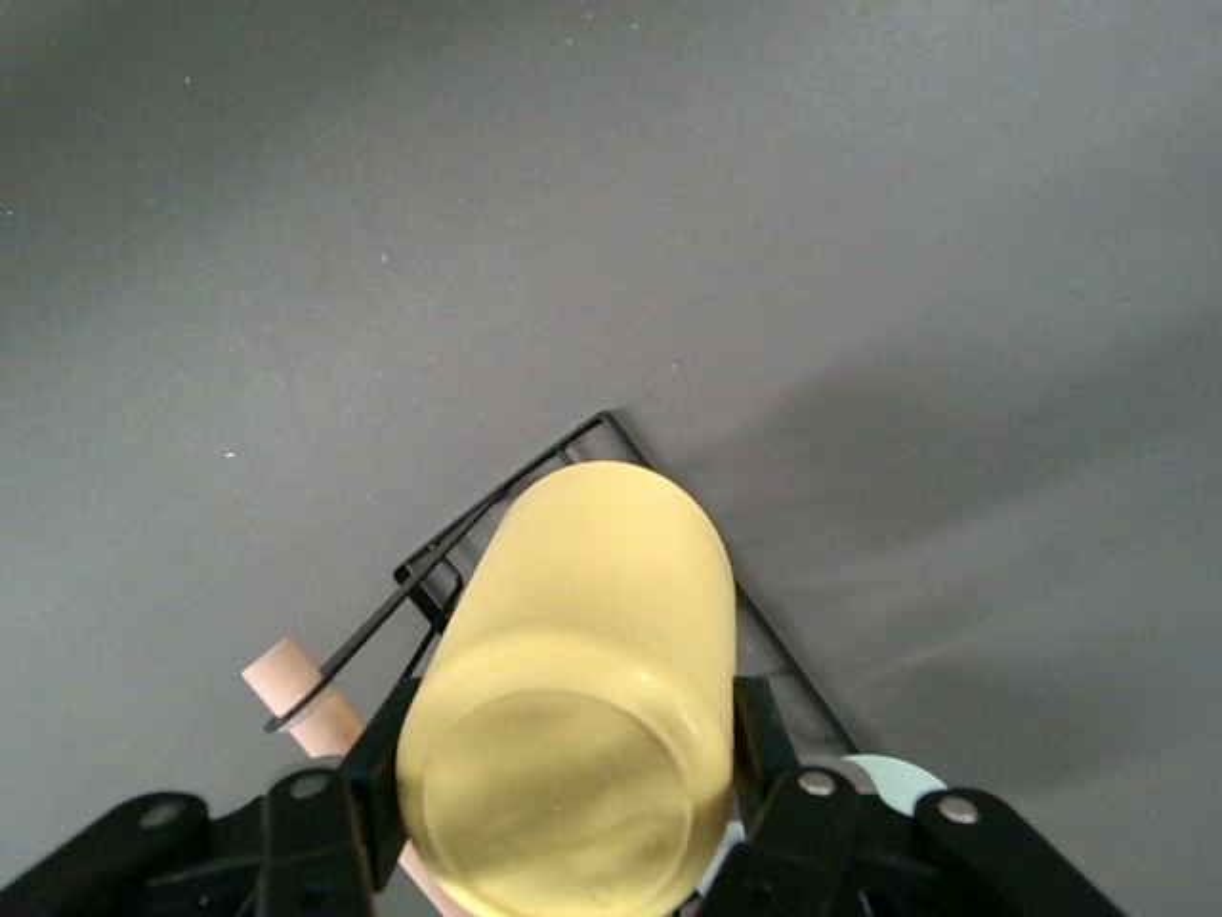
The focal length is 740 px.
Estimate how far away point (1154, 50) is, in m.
0.27
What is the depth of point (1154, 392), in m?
0.30
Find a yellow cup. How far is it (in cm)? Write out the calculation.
Pixel: (566, 740)
Opposite edges: (421, 689), (730, 689)
Apparent span = 730 − 421 = 309 px
True span ≈ 5.4 cm
Distance from the camera = focal length × true span ÷ apparent span = 740 × 5.4 ÷ 309 = 12.9 cm
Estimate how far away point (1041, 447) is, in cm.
31.0
